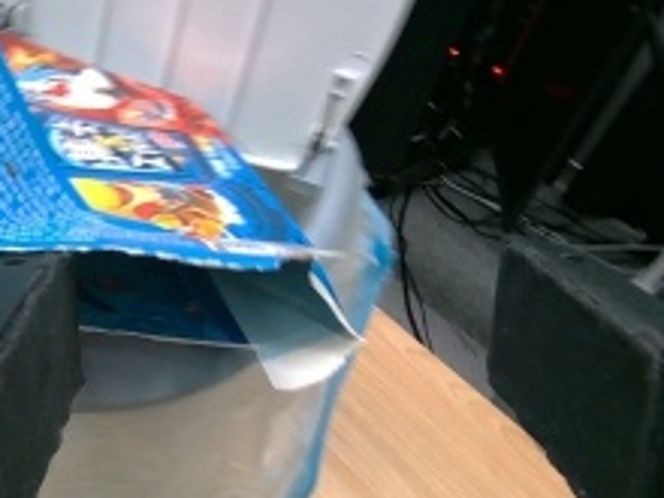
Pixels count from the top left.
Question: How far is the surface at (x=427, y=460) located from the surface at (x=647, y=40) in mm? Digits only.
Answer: 1314

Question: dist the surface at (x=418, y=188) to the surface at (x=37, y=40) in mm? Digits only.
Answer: 1827

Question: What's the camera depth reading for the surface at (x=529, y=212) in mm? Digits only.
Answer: 2129

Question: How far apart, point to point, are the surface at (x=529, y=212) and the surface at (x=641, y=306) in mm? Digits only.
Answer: 2124

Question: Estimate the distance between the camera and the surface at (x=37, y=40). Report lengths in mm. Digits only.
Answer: 271

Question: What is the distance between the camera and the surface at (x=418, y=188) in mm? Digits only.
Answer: 2056

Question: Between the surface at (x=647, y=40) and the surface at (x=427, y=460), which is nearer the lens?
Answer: surface at (x=427, y=460)

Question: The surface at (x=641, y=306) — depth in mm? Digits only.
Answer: 83

